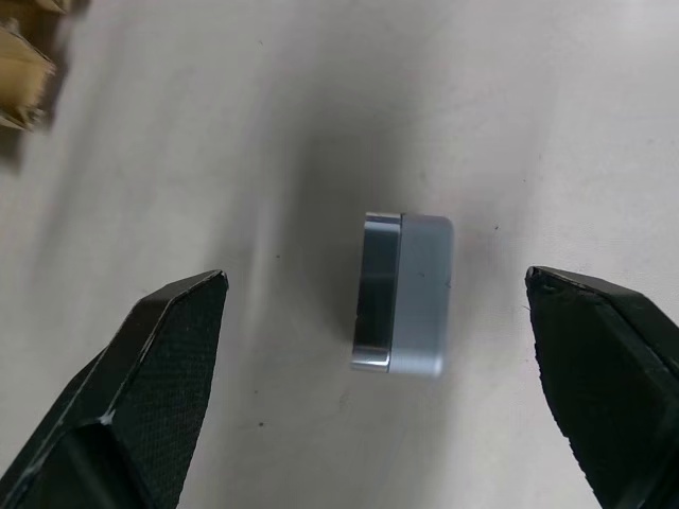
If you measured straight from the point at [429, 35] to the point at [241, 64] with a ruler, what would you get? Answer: Estimated: 71 millimetres.
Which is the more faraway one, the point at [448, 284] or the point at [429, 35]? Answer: The point at [429, 35] is the farther one.
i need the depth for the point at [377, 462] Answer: Approximately 130 millimetres.
